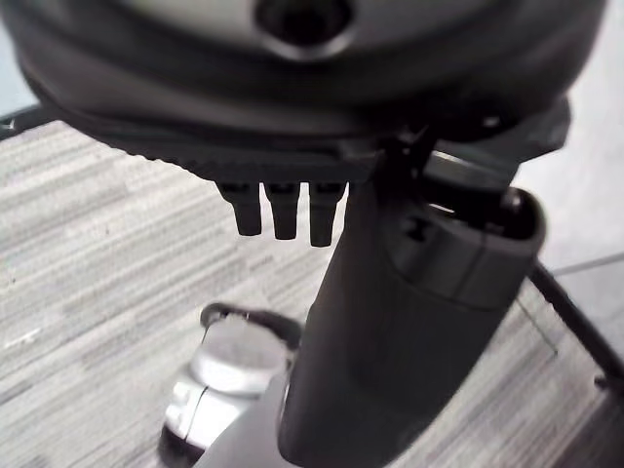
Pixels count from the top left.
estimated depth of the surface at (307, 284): 0.68 m
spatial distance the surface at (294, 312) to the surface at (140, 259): 0.35 m
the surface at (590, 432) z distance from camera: 0.67 m
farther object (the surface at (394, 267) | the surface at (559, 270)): the surface at (559, 270)
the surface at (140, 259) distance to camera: 0.64 m
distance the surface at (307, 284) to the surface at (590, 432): 0.74 m
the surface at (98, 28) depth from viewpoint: 0.04 m
